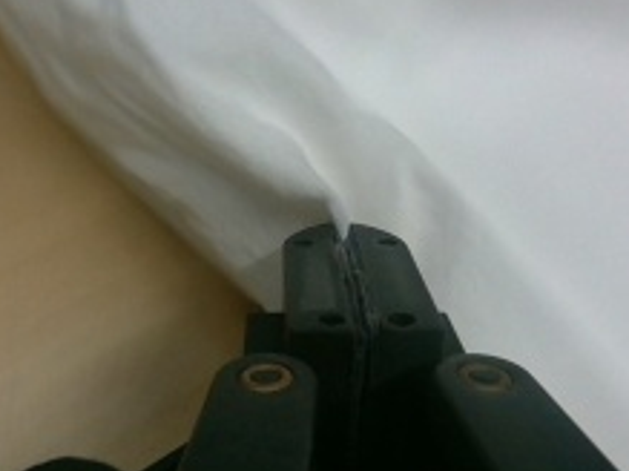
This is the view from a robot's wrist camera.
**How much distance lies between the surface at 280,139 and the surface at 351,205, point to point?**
2.5 centimeters.

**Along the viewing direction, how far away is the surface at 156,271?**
14.9 centimeters.

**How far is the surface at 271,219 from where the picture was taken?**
13.8 centimeters.

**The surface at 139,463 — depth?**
12.4 centimeters.

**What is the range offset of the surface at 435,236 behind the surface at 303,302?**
7.9 centimeters.

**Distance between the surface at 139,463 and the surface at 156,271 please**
4.6 centimeters.

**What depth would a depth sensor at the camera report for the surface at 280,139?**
14.1 centimeters.

